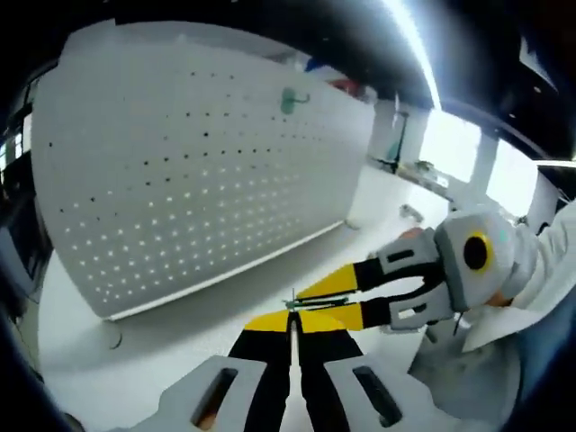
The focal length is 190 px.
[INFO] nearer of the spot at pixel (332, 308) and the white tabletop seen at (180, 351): the spot at pixel (332, 308)
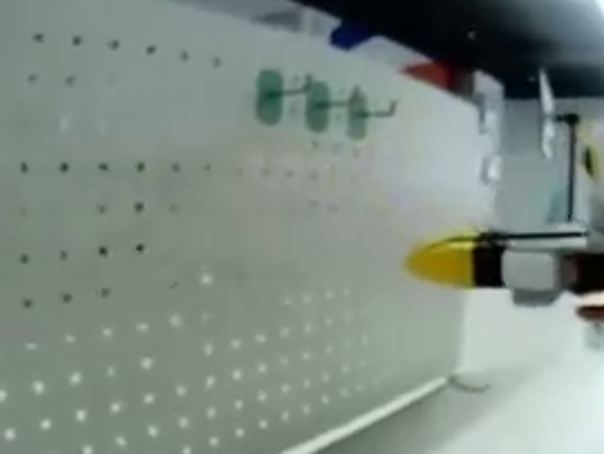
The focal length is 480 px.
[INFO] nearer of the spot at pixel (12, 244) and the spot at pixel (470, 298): the spot at pixel (12, 244)
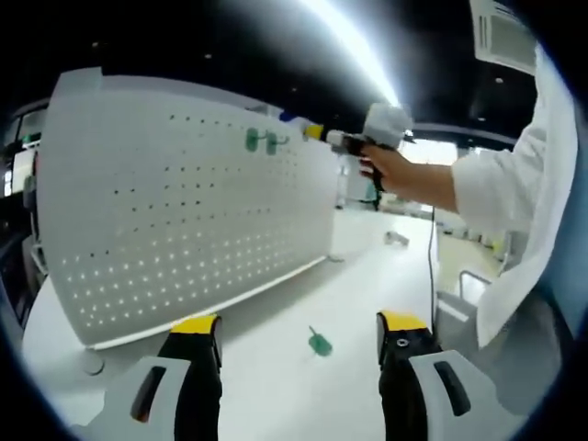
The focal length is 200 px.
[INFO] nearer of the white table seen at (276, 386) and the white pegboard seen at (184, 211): the white table
